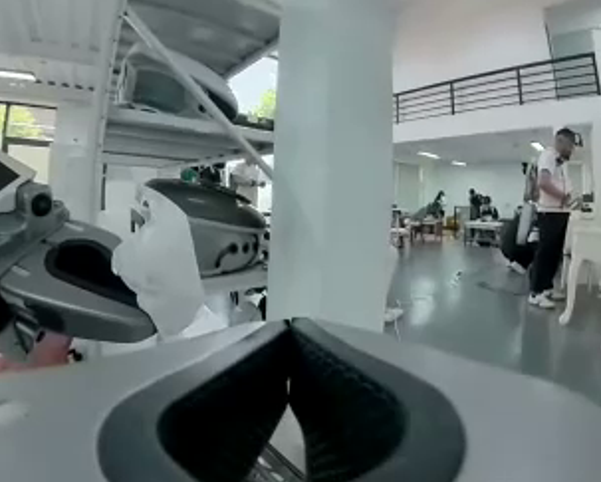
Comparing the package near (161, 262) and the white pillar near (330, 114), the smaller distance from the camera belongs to the package.
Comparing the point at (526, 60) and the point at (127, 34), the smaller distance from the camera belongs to the point at (127, 34).
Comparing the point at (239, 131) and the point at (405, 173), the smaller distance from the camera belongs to the point at (239, 131).
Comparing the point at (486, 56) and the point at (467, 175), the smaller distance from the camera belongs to the point at (486, 56).
